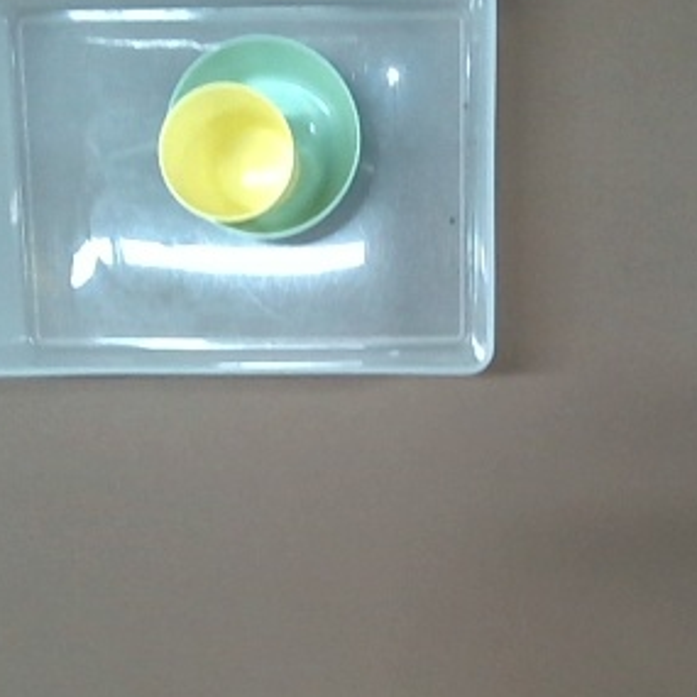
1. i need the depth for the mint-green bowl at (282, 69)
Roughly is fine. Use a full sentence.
The scene depth at the mint-green bowl at (282, 69) is 606 millimeters.
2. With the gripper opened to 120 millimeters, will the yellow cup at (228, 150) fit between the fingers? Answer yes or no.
Yes
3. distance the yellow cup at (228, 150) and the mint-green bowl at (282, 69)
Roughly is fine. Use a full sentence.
Measured point to point, the yellow cup at (228, 150) and the mint-green bowl at (282, 69) are 91 millimeters apart.
